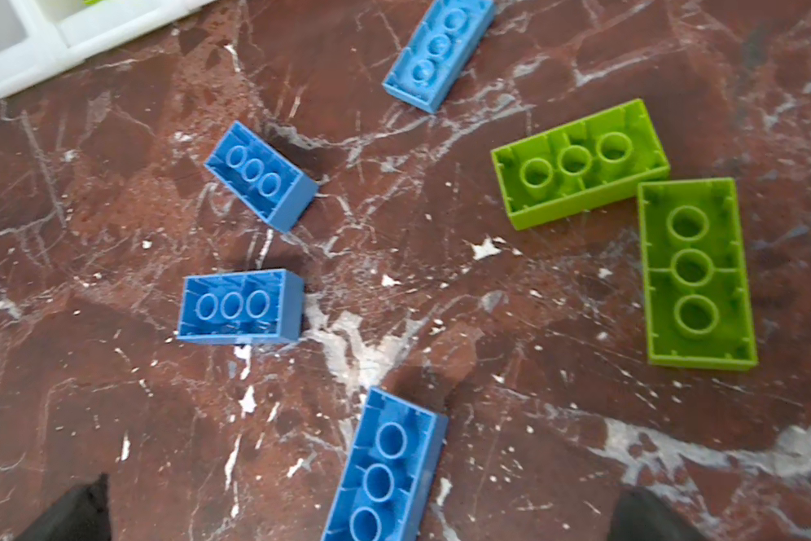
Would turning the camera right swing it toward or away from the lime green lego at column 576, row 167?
toward
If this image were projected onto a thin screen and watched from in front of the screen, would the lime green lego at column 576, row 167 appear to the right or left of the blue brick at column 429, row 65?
right
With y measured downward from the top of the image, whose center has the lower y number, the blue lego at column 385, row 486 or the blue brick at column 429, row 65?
the blue brick
